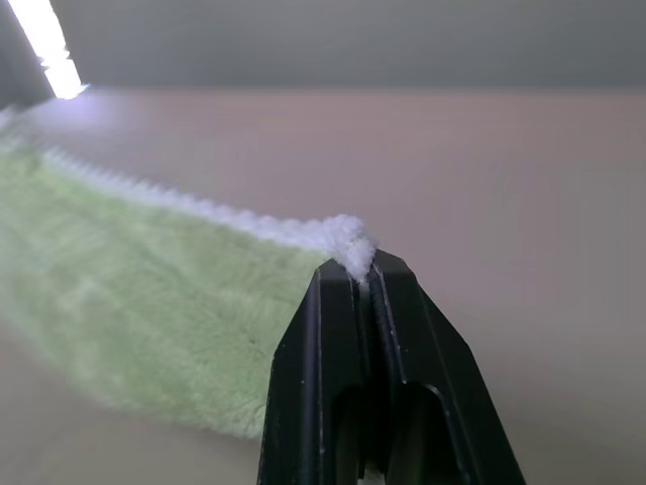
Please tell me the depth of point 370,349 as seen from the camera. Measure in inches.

~2.7 in.

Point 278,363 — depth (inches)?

~2.6 in.

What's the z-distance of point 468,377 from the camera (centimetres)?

~6.1 cm.

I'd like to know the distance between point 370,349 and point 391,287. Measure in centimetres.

~1.2 cm.

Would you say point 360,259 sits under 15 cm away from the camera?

Yep.

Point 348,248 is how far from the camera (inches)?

~3.5 in.

